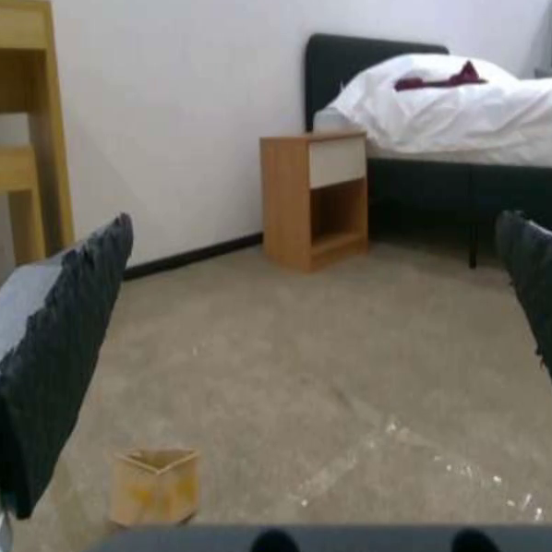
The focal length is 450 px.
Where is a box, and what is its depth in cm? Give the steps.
Position in the image: (154, 485)
Edge pixels: (112, 487), (199, 487)
Size in pixels = 199 − 112 = 87 px
Physical size ≈ 14.9 cm
Distance from the camera = focal length × physical size ÷ size in pixels = 450 × 14.9 ÷ 87 = 77.1 cm
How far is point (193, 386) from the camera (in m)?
1.176
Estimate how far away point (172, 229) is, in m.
2.113
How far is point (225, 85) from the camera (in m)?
2.234
